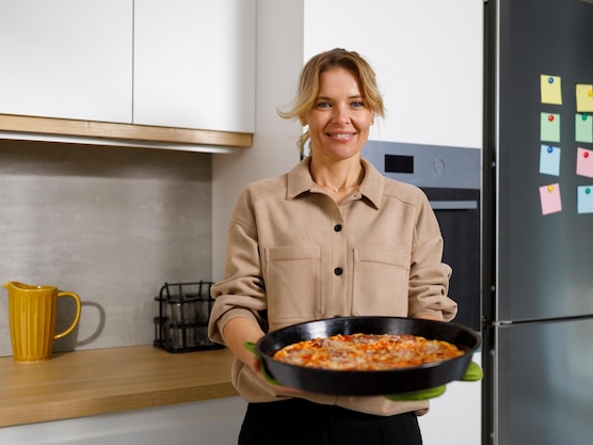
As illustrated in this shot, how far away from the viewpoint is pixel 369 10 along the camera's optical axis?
1.97 metres

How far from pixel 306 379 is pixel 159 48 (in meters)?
1.36

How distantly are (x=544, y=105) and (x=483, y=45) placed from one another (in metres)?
0.29

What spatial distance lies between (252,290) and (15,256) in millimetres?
1127

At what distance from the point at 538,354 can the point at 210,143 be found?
1.27 meters

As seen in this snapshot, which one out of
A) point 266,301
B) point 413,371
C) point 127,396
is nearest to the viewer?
point 413,371

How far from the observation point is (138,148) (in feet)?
7.75

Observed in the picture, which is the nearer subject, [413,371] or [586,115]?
[413,371]

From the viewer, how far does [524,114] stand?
2.19 metres

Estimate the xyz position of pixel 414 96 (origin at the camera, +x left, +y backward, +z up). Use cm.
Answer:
(-36, -204, 38)

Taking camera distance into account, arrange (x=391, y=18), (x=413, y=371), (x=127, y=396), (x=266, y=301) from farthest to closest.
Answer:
(x=391, y=18) → (x=127, y=396) → (x=266, y=301) → (x=413, y=371)

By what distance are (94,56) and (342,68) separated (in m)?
0.88

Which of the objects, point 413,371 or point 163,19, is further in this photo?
point 163,19

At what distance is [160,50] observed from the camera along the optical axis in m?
2.02

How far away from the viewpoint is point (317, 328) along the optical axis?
1.26 meters

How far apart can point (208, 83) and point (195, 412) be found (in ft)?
3.20

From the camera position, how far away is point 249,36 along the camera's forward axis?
2.14 meters

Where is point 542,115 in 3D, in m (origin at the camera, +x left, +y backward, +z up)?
(-0.82, -2.22, 0.35)

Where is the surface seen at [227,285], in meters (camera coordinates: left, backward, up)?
(0.14, -1.40, -0.13)

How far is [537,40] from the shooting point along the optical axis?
87.0 inches

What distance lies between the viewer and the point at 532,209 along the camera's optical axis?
220cm

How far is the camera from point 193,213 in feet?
8.06

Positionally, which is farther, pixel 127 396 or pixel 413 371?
pixel 127 396
